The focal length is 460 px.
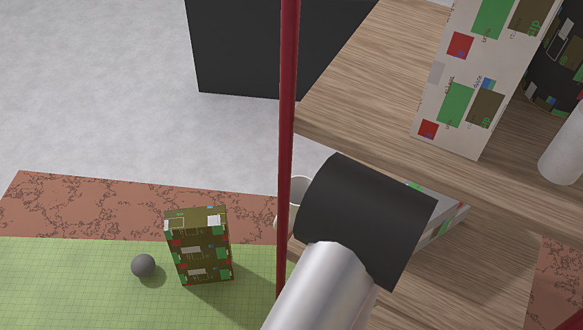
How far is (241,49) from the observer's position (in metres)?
1.919

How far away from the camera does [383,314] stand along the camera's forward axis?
796 millimetres

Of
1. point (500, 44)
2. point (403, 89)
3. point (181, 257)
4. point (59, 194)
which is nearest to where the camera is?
point (500, 44)

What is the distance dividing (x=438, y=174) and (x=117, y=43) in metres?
2.291

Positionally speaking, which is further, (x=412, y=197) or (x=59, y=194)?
(x=59, y=194)

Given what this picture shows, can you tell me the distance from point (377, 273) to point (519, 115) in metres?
0.272

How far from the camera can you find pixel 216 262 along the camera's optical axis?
781mm

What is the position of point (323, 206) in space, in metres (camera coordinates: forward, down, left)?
(0.236, 0.021, -0.016)

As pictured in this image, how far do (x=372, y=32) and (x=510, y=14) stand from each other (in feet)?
0.716

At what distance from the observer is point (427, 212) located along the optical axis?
0.228m

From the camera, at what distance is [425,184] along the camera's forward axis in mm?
381

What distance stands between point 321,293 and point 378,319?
0.607 m

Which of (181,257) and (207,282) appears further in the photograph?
(207,282)

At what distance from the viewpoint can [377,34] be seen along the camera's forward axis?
0.496m

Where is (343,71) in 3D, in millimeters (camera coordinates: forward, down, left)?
(454, -92, -51)

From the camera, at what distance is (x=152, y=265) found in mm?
822

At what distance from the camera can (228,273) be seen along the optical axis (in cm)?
81.6

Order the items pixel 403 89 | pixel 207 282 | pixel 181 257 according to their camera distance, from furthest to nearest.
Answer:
pixel 207 282 → pixel 181 257 → pixel 403 89

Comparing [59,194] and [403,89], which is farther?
[59,194]

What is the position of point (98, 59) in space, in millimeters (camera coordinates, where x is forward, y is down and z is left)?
(2256, -516, 943)

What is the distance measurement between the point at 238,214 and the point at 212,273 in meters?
0.158

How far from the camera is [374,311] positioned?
2.620 ft

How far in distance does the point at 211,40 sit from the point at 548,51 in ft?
5.417
